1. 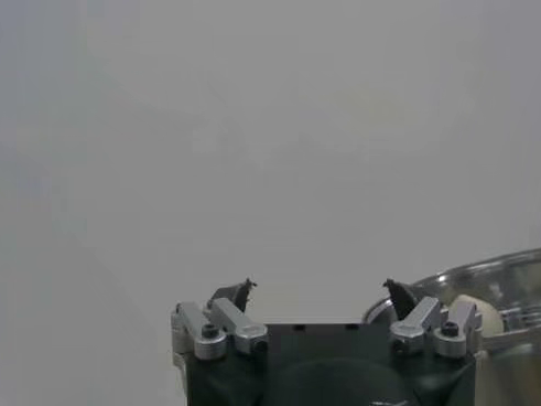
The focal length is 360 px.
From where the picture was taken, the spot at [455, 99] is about 667 mm away.
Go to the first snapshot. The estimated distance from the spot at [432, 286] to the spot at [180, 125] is 488 mm.
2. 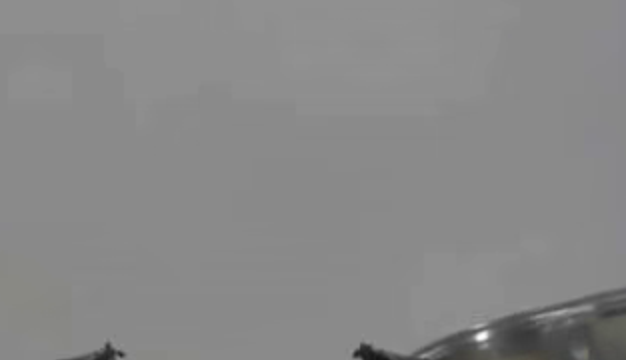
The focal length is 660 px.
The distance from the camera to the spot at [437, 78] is 708 mm.
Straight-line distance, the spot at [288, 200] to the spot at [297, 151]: 51 mm.
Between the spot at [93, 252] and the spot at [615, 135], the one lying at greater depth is the spot at [615, 135].
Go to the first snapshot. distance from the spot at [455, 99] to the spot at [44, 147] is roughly 742 mm
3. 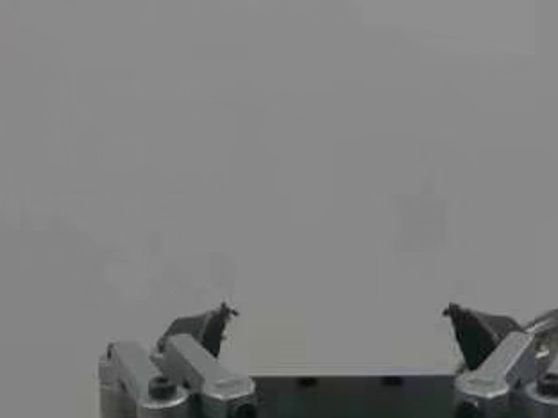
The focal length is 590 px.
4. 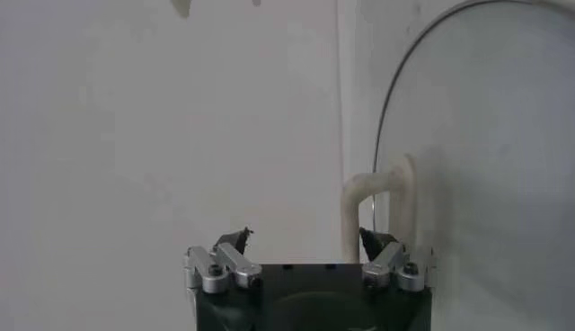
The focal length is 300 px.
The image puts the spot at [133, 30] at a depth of 481 mm.
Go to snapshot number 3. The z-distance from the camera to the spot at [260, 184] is 644 mm.
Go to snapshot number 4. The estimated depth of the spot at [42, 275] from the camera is 508 mm.
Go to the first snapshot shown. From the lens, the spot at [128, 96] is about 649 mm away.
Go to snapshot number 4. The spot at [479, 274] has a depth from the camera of 158 mm.
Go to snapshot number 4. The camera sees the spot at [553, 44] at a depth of 110 mm.
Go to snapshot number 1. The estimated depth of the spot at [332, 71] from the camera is 667 mm.
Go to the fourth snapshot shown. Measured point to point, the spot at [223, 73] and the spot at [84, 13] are 237 mm apart.
